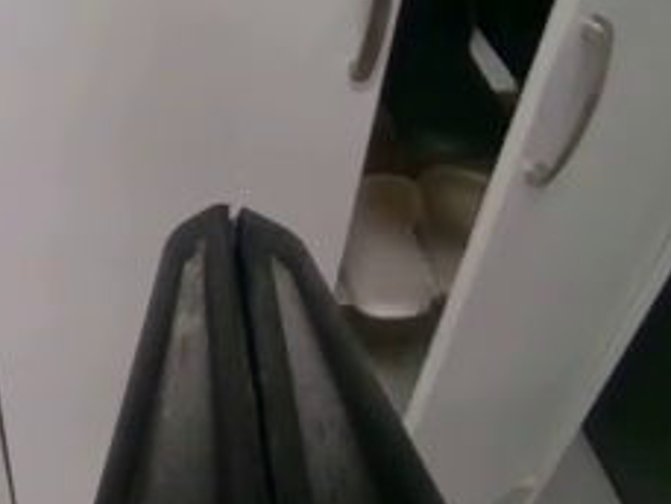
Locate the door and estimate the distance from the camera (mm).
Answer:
[628, 183], 655 mm

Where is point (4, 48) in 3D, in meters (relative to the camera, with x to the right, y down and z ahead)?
(-0.170, -0.105, 0.477)

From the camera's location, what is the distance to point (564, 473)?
3.852 feet

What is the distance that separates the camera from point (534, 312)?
0.700 m

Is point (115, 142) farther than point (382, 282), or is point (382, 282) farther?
point (382, 282)

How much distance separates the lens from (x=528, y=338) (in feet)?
2.377

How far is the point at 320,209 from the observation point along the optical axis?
24.95 inches

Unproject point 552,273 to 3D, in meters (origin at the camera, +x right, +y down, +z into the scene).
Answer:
(0.139, 0.015, 0.676)

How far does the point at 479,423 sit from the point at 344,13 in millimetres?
378

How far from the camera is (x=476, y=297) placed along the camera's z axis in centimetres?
62.7

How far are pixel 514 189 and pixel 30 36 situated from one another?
0.910ft

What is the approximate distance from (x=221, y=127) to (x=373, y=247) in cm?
31.2

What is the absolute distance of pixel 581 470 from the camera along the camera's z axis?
1.180m

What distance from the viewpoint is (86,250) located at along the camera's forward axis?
59.5cm

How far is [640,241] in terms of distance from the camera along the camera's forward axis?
2.411 feet

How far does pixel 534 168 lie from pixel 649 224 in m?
0.194

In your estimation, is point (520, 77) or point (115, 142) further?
point (520, 77)
